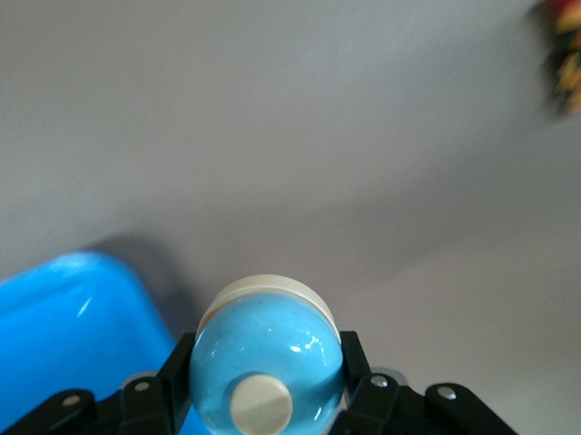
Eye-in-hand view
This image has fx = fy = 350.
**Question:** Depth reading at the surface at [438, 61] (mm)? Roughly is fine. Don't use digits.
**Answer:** two hundred thirty-five millimetres

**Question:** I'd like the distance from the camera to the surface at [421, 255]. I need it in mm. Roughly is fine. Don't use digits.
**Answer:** two hundred sixty-two millimetres

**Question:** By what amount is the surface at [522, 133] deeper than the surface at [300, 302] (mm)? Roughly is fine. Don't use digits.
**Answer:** one hundred twenty-one millimetres

